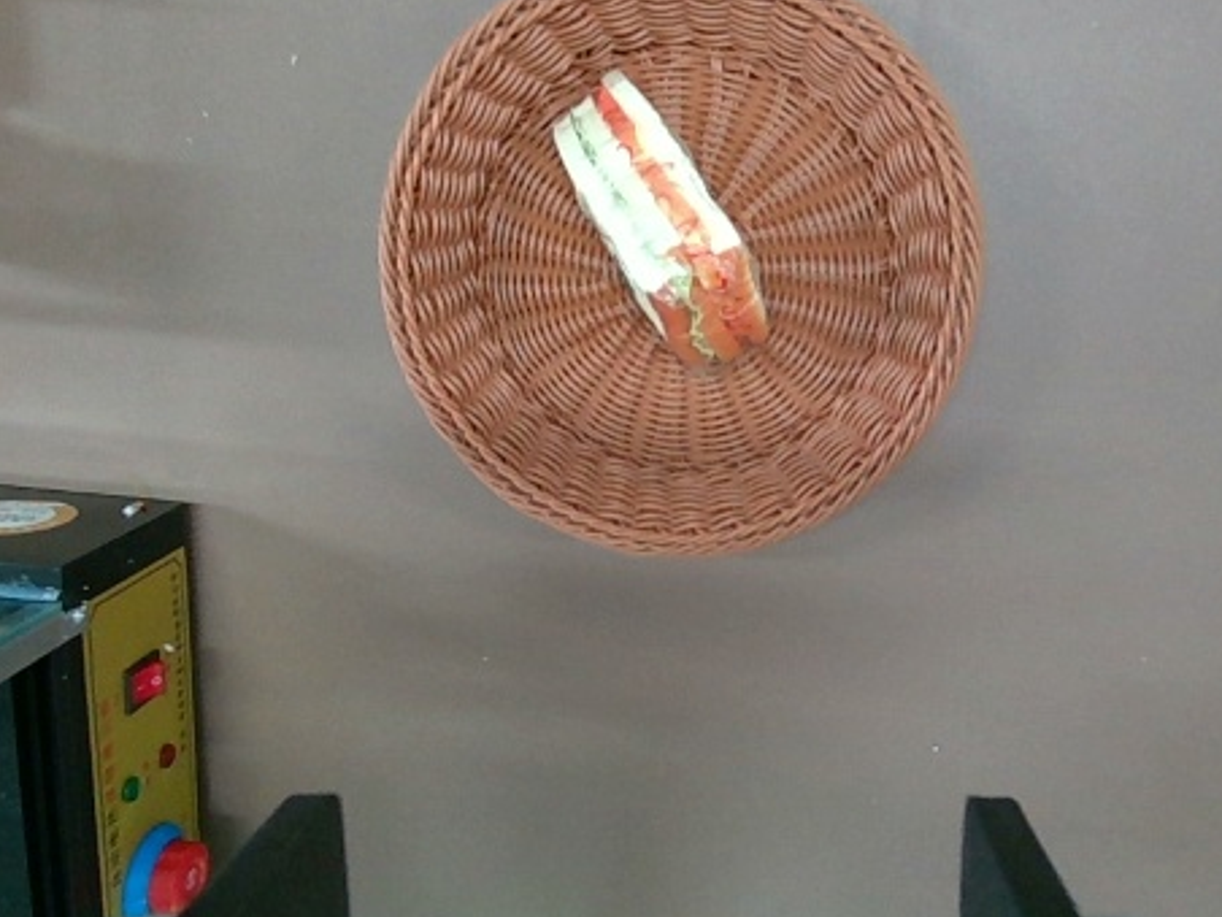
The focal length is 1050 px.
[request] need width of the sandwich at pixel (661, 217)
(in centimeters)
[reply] 4.9 centimeters
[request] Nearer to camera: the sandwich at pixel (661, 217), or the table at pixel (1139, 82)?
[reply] the sandwich
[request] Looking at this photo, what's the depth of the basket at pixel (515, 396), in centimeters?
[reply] 56.9 centimeters
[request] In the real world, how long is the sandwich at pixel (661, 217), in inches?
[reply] 5.8 inches
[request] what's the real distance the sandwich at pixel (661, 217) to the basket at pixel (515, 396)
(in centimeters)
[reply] 16.0 centimeters
